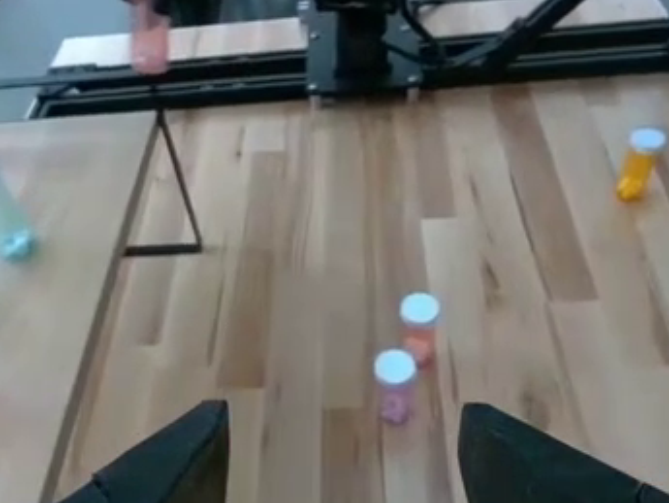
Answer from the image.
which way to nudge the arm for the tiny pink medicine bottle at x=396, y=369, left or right right
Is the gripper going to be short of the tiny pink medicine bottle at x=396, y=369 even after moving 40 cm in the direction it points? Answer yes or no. No
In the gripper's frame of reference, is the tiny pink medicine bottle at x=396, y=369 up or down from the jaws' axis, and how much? Down by 11.2 cm
